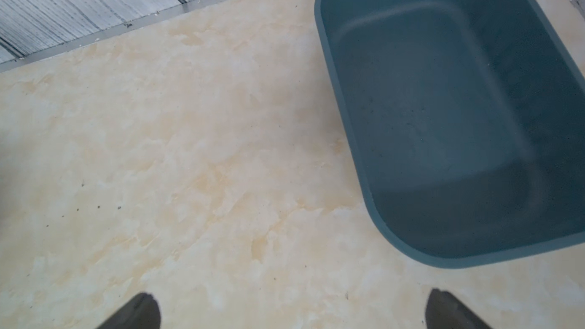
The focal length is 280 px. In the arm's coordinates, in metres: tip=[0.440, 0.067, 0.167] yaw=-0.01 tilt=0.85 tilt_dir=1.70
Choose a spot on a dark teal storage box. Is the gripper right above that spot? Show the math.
Dark teal storage box: pixel (491, 157)
Where the gripper would land: (322, 274)
Offset right in the image ≈ 0.147 m
Offset up in the image ≈ 0.089 m
Image right, in the arm's axes = (cos(yaw), sin(yaw)) = (cos(-0.01), sin(-0.01)) = (1.000, -0.010)
Image up, in the arm's axes = (-sin(yaw), cos(yaw)) = (0.010, 1.000)
Move = offset right · image right + offset up · image up = 0.147 · (1.000, -0.010) + 0.089 · (0.010, 1.000) = (0.148, 0.088) m
Target = tip + move = (0.440, 0.067) + (0.148, 0.088) = (0.588, 0.155) m
Distance to move = √(0.148² + 0.088²) = 0.172 m
Lined up (within 0.02 m)? 0.172 ≥ 0.02, so no
